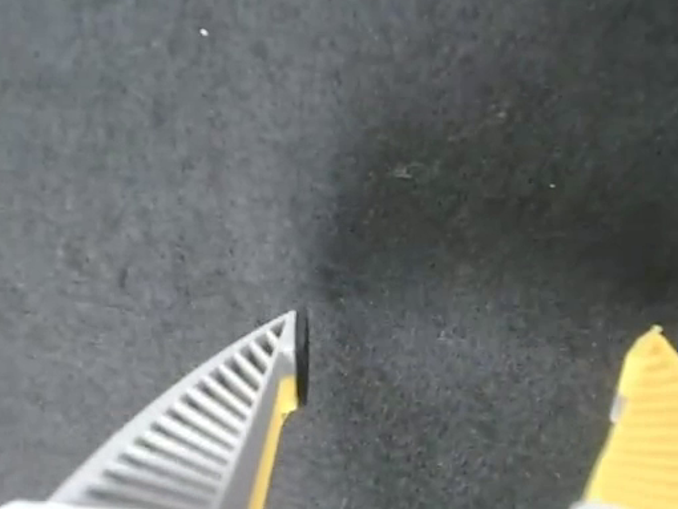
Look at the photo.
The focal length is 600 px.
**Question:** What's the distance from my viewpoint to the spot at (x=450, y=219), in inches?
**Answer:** 4.8 in.

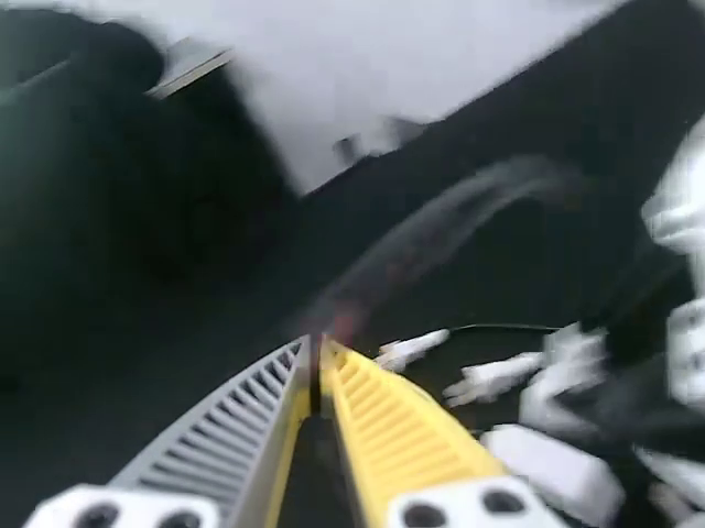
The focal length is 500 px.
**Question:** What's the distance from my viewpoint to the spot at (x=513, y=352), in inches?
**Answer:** 11.7 in.

